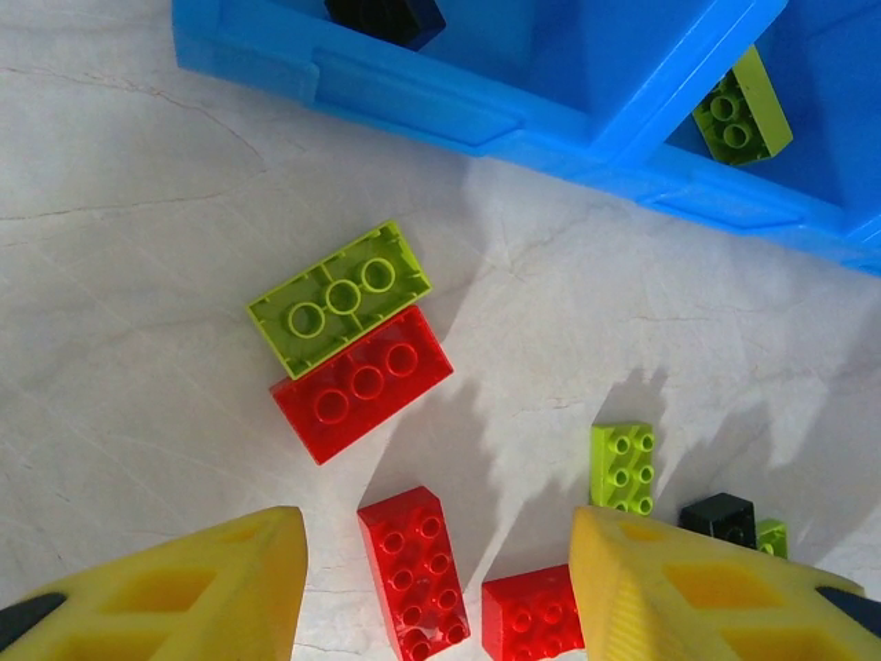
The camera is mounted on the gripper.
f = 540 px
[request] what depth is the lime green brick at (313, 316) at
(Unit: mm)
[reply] About 199 mm
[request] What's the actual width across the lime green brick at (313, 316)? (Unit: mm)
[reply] About 31 mm
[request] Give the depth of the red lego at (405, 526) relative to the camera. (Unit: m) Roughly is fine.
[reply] About 0.22 m
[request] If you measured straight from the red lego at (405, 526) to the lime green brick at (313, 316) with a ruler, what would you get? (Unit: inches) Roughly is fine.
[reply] About 4 in
